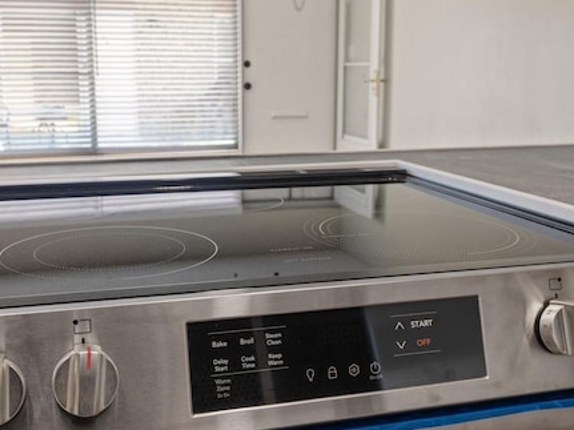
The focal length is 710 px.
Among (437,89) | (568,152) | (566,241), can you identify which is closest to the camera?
(566,241)

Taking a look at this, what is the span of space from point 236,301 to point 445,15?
3484 millimetres

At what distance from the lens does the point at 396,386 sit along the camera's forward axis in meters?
0.65

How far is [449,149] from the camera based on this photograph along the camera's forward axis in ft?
5.09

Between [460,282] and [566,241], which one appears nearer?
[460,282]

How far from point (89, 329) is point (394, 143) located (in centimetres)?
395

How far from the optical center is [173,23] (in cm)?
486

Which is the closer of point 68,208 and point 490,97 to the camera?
point 68,208

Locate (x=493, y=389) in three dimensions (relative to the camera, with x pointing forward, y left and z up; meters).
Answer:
(0.68, -0.20, -0.17)

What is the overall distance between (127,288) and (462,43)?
10.8ft

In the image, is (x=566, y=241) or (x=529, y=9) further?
(x=529, y=9)

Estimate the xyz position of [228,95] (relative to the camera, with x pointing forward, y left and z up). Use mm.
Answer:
(5056, 422, 863)

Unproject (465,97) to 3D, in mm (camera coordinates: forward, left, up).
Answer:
(3586, -896, 590)

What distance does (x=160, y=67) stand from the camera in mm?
4881

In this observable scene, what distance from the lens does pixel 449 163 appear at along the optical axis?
4.41ft

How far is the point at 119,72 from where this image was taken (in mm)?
4820

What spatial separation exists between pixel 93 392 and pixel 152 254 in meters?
0.23

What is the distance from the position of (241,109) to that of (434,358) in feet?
14.8

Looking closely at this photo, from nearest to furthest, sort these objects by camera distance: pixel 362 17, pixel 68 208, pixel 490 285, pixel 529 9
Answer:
pixel 490 285 < pixel 68 208 < pixel 529 9 < pixel 362 17

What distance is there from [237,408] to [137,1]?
180 inches

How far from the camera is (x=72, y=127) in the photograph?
4812 millimetres

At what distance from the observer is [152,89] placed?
16.1 feet

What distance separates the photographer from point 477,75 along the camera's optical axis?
3.47 m
